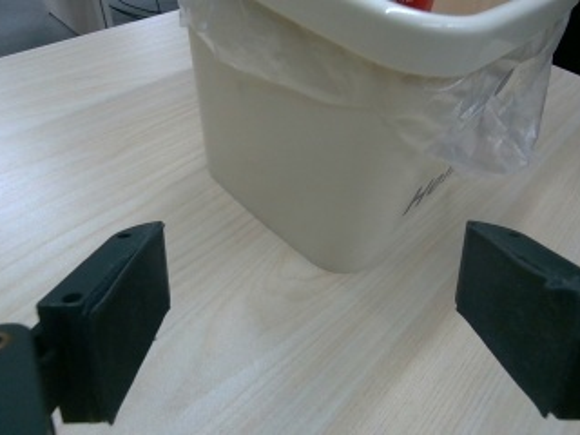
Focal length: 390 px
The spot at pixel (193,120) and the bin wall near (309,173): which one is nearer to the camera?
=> The bin wall near (309,173).
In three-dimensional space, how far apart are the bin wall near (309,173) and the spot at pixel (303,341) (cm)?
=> 8.7 centimetres.
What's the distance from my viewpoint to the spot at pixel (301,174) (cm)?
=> 19.7 centimetres.
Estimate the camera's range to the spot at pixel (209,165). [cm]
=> 26.8 centimetres.
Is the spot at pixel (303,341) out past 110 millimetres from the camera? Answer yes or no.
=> Yes.
